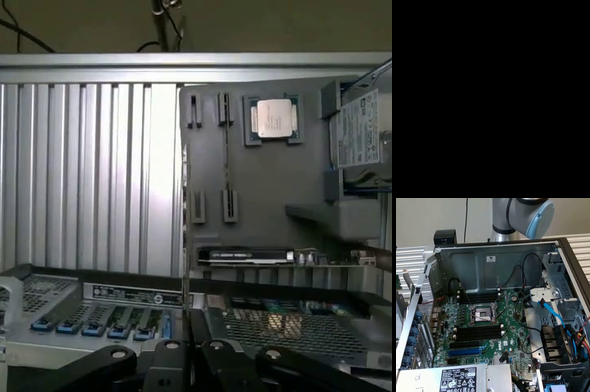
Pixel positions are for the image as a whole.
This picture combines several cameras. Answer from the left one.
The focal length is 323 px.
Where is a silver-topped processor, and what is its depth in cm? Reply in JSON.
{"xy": [274, 119], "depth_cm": 34.9}
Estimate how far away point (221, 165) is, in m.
0.365
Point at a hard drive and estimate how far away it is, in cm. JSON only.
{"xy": [376, 122], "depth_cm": 26.5}
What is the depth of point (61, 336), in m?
0.248
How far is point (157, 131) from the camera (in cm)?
38.2
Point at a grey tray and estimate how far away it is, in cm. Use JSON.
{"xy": [269, 196], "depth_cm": 36.3}
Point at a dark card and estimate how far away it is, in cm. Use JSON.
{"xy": [245, 256], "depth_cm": 29.9}
